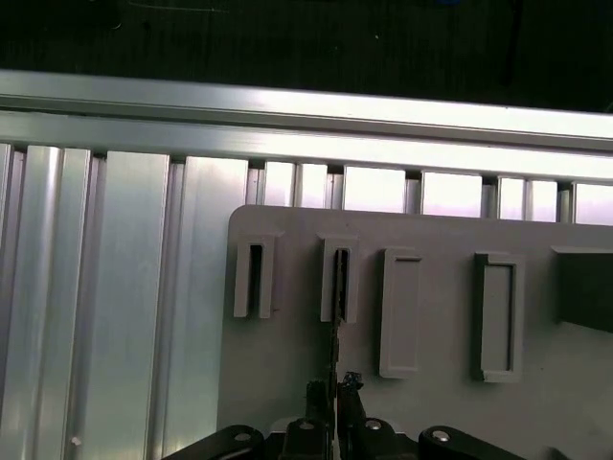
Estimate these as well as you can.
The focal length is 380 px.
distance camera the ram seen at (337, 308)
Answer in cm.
The distance between the lens and the ram seen at (337, 308) is 15.3 cm.
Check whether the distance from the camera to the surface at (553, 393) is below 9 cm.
no
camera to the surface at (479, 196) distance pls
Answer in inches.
From the lens, the surface at (479, 196) is about 7.5 in away.
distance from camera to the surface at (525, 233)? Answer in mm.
The surface at (525, 233) has a depth from the camera of 185 mm.
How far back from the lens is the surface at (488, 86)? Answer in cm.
The surface at (488, 86) lies at roughly 103.1 cm from the camera.
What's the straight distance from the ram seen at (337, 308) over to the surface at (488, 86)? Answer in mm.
The distance separating the ram seen at (337, 308) and the surface at (488, 86) is roughly 1096 mm.
